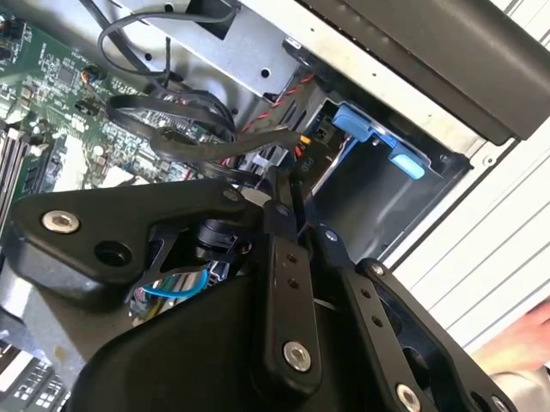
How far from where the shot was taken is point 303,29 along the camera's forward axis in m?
0.122

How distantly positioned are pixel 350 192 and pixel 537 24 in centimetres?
19.4

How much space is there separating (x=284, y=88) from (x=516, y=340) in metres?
0.543

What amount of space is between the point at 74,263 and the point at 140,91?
254 mm

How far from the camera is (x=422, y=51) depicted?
0.122 m

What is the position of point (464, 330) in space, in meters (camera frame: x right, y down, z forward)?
(0.227, 0.149, 0.401)

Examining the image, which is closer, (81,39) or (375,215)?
(375,215)

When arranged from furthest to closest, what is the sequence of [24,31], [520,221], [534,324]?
[534,324] > [520,221] > [24,31]

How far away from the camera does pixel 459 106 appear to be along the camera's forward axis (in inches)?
5.15

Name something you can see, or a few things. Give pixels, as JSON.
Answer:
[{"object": "dark ribbon-like wire", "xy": [189, 142]}]

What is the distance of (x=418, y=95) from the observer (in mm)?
130

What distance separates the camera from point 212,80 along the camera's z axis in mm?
282

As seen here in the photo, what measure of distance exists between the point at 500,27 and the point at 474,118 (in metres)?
0.033

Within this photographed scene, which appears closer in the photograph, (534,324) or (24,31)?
(24,31)

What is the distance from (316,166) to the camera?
0.159m

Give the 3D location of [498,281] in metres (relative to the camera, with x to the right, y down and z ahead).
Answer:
(0.244, 0.084, 0.365)

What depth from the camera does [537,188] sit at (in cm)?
31.4

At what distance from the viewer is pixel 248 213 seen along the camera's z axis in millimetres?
117
